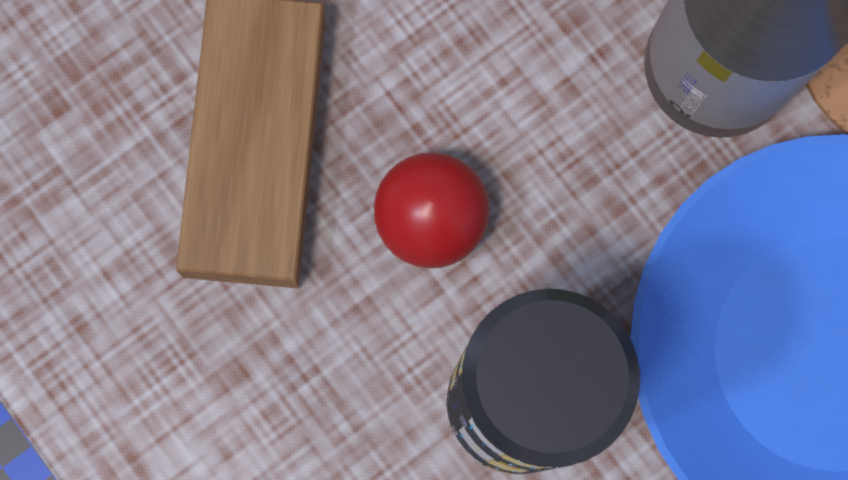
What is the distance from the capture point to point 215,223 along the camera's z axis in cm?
59.5

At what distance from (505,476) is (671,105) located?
6.03 inches

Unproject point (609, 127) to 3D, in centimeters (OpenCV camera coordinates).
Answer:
(7.2, -4.3, 62.8)

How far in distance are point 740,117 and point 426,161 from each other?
0.116m

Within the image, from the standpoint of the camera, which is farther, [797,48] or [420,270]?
[420,270]

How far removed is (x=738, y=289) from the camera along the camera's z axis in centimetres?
61.5

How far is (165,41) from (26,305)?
0.375ft

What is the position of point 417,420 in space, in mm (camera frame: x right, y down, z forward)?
(-2, 68, 608)

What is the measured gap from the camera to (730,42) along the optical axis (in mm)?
528

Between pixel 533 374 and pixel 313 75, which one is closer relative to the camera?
pixel 533 374

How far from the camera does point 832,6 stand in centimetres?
51.3

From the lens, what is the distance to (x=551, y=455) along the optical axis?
0.475 metres

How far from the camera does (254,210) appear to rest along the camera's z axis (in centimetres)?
59.6

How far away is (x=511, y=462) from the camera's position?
502mm

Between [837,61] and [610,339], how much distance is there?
0.208 metres

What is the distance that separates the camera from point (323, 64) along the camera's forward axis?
0.629 meters

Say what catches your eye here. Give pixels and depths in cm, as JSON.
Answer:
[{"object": "ball", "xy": [431, 210], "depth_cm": 57.8}, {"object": "block", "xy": [252, 142], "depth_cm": 60.0}]

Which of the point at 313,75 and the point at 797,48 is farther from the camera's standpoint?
the point at 313,75
